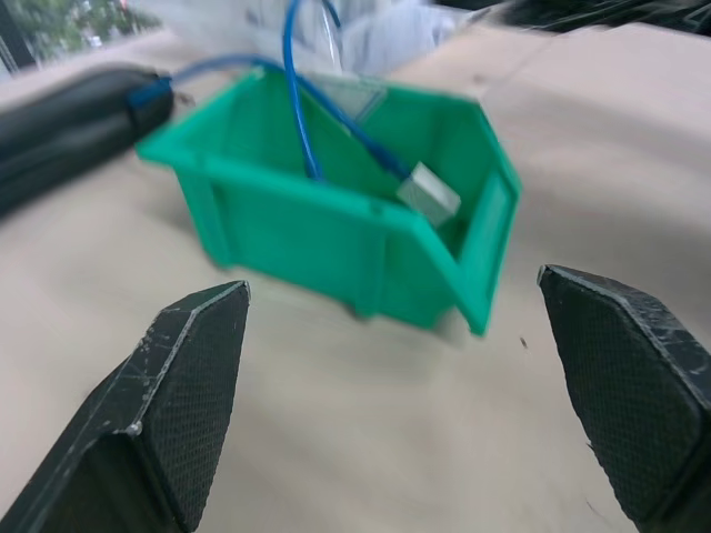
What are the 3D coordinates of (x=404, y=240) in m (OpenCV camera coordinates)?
(0.020, -0.011, 0.176)

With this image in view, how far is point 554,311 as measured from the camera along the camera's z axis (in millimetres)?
94

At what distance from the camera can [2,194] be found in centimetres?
26.0

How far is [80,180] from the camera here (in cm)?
29.7

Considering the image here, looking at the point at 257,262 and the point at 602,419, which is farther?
the point at 257,262

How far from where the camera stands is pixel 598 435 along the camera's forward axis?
7.7 cm

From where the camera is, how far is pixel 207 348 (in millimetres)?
75

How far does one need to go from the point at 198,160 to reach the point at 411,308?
0.12 m

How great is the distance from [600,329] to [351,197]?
117 mm

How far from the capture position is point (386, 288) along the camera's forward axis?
200mm

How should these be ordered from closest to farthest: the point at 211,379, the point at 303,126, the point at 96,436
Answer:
the point at 96,436
the point at 211,379
the point at 303,126

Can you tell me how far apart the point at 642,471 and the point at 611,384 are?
1.3 centimetres

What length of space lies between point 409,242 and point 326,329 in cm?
6.3

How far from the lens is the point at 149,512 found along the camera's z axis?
0.06 meters

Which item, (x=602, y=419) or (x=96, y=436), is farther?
(x=602, y=419)

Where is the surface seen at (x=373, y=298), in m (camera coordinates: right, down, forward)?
(0.008, 0.014, 0.203)

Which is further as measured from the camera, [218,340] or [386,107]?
[386,107]

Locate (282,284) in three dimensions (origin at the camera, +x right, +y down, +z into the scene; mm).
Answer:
(-38, 9, 228)

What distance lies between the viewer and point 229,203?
203 mm

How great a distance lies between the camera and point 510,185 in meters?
0.23

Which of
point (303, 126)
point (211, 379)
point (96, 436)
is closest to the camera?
point (96, 436)

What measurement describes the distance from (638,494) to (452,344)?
0.13m
